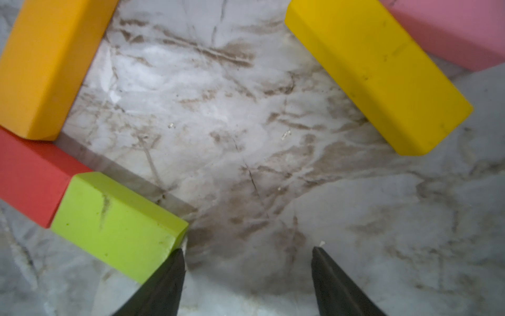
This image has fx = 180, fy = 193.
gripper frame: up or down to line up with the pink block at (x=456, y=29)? The gripper should go up.
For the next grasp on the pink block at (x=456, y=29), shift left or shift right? Right.
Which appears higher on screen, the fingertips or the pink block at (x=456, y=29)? The pink block at (x=456, y=29) is higher in the photo.
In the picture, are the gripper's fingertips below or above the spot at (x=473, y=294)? The gripper's fingertips appear above the spot at (x=473, y=294) in the picture.
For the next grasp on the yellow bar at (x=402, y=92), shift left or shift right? Right.
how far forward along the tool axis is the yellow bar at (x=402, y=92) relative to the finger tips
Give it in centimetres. Estimated 2.1 cm.
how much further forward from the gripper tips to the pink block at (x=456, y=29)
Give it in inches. Close to 1.2 in.
